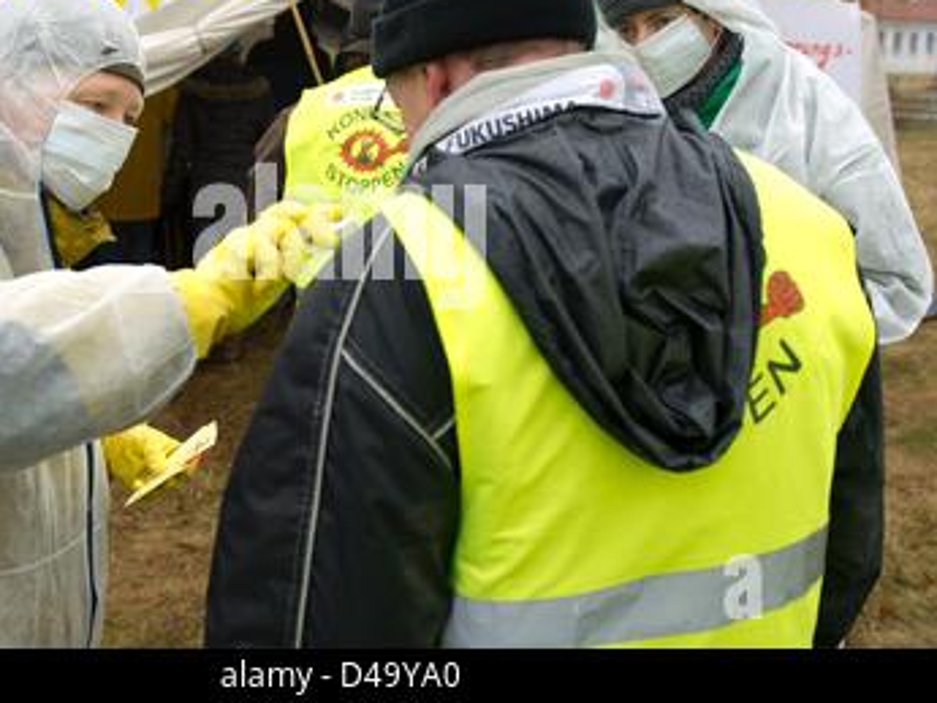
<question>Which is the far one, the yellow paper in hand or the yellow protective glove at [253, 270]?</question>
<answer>yellow paper in hand</answer>
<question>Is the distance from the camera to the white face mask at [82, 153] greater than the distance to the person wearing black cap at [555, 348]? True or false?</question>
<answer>true</answer>
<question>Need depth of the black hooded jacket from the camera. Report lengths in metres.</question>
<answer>1.78</answer>
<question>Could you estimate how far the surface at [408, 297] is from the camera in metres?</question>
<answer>1.81</answer>
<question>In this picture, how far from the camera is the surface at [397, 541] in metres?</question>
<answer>1.82</answer>
